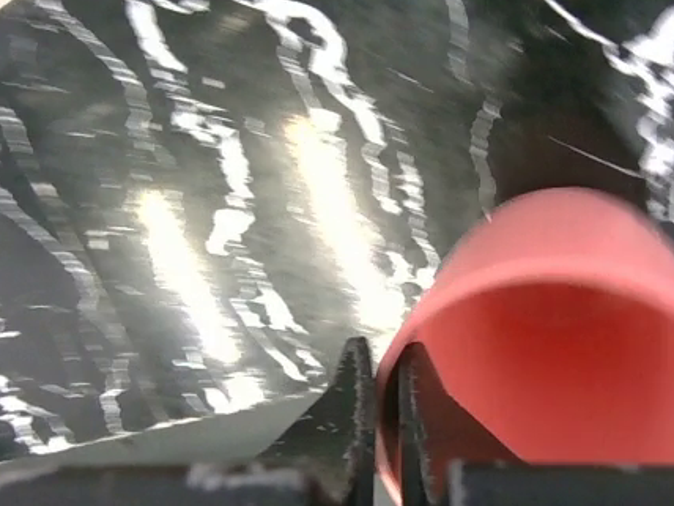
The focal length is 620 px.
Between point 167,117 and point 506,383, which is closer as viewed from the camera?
point 506,383

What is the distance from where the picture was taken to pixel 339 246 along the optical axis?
23.5cm

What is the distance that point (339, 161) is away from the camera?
0.224 m

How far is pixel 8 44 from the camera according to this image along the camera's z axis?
248 millimetres

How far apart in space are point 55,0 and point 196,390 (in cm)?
16.3

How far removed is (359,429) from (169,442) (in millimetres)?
228

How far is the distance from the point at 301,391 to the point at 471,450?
0.187 metres

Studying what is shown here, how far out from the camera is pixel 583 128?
194mm

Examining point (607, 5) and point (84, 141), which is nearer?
point (607, 5)

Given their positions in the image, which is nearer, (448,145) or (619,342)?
(619,342)

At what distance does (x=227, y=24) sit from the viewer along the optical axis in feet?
0.720

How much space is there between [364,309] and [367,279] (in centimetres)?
1.3

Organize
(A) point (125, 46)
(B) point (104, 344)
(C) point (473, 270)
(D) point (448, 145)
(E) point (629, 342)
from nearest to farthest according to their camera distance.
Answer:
(C) point (473, 270) < (E) point (629, 342) < (D) point (448, 145) < (A) point (125, 46) < (B) point (104, 344)

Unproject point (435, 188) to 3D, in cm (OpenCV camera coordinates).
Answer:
(3.5, -2.3, 21.6)

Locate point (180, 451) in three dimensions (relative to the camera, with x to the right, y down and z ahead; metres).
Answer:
(-0.074, 0.094, 0.297)

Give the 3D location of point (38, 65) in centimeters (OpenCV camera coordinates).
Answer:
(-11.3, -7.1, 24.8)

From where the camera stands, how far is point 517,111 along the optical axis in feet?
0.654

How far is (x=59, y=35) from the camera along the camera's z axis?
0.241 metres

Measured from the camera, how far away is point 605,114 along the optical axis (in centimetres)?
19.1

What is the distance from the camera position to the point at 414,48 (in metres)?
0.203

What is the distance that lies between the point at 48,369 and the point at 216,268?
0.110 meters

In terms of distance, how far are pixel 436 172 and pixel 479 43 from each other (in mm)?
44

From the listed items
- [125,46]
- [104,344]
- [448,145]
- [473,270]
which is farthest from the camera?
[104,344]
